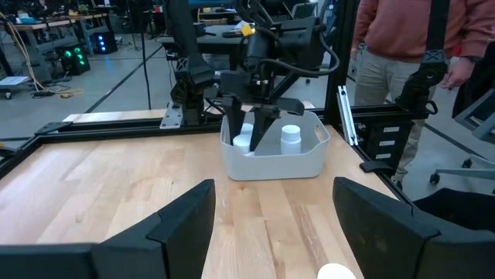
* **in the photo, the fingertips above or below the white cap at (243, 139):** below
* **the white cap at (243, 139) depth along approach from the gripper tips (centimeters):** 34.1
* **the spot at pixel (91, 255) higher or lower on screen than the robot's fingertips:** lower
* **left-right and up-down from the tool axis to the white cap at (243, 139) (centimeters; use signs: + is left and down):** 2.3, 9.7
